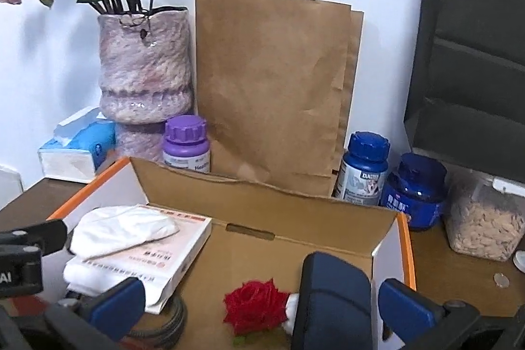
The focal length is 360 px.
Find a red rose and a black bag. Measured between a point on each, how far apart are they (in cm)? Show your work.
Red rose: at (253, 304), depth ≈ 29.0 cm
Black bag: at (523, 41), depth ≈ 27.1 cm
Offset in the image plane ≈ 37.1 cm
Depth offset = 29.0 - 27.1 = 1.9 cm
Total distance = √(offset in the image plane² + depth offset²) = √(37.1² + 1.9²) = 37.1 cm
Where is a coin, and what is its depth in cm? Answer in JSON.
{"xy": [502, 279], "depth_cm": 37.4}
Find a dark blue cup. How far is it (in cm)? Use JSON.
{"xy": [332, 314], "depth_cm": 27.5}
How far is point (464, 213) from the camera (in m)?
0.395
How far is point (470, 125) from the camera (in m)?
0.329
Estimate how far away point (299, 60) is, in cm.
39.4
